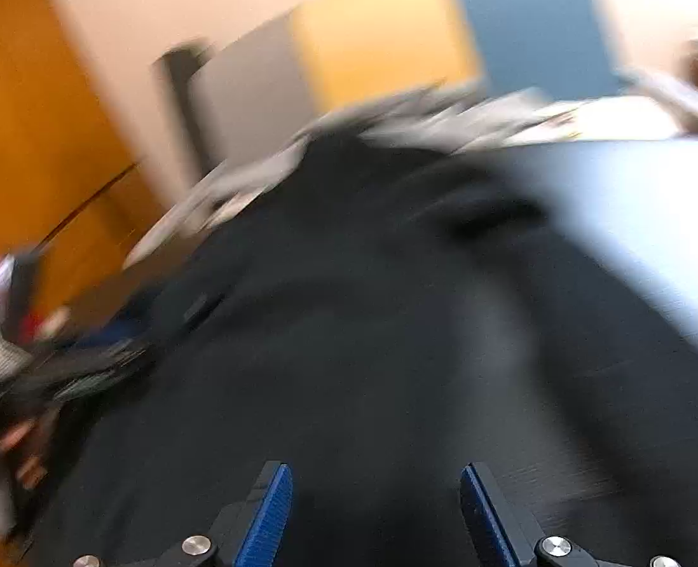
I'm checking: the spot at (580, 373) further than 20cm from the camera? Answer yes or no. no
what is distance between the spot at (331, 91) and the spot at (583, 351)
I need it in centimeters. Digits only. 95.3
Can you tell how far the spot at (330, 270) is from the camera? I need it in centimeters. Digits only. 28.3
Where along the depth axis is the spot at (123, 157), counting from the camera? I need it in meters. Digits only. 1.366
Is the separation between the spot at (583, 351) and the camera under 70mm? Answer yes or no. no
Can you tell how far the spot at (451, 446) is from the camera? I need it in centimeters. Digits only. 14.4
